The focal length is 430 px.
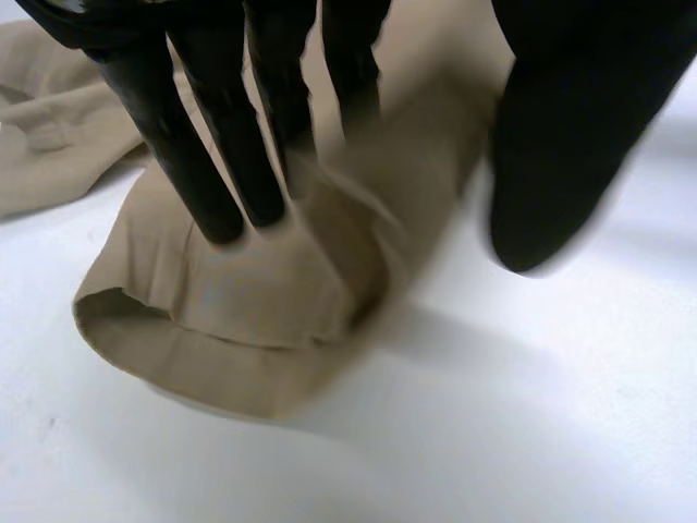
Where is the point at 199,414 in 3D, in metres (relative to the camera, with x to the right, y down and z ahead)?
(-0.075, 0.075, 0.212)

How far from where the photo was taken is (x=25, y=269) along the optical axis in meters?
0.289

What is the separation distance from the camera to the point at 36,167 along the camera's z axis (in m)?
0.316

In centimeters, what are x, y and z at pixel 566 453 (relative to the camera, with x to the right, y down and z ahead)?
(8.9, 7.8, 17.4)

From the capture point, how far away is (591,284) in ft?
0.658

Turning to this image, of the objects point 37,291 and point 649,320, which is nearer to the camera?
point 649,320

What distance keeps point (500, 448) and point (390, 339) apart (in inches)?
2.61

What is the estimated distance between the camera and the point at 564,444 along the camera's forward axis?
176 millimetres

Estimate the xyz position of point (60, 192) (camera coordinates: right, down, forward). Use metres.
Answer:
(-0.210, -0.053, 0.308)

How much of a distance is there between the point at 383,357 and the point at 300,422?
0.049m

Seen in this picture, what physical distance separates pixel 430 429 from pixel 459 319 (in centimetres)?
5.2

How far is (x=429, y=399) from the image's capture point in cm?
19.2

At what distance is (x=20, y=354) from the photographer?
26.0 centimetres

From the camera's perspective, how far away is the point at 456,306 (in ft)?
0.678

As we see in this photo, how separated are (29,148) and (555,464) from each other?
0.399m

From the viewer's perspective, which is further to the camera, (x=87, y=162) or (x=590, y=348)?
(x=87, y=162)

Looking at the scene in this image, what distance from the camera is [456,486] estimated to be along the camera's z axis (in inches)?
6.95

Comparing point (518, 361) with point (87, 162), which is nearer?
point (518, 361)

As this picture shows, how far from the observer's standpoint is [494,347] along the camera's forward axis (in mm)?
196

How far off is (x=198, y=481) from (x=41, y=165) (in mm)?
265
